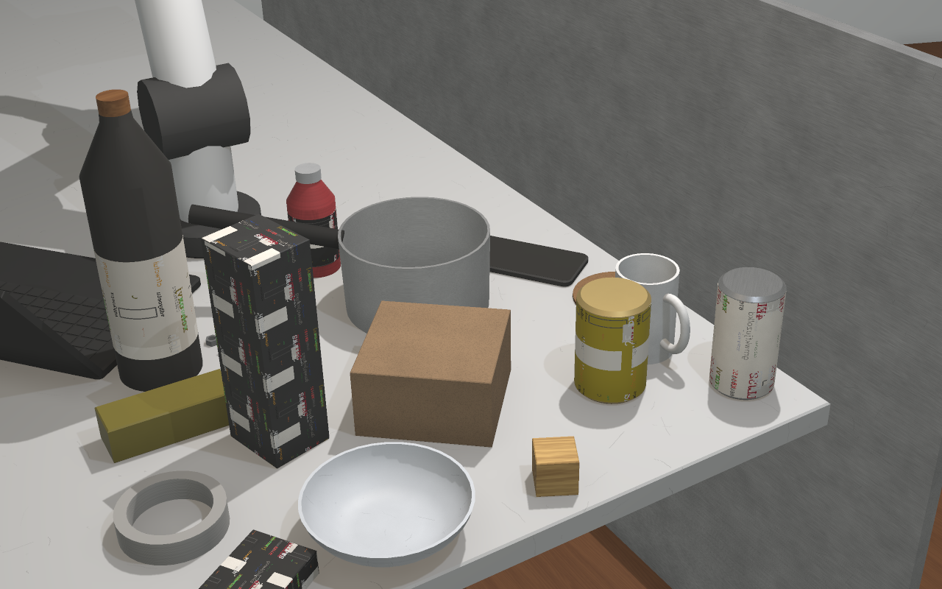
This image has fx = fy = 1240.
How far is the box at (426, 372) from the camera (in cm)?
127.2
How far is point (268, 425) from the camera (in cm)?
115.6
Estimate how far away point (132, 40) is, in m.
2.237
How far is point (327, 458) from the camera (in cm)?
119.1
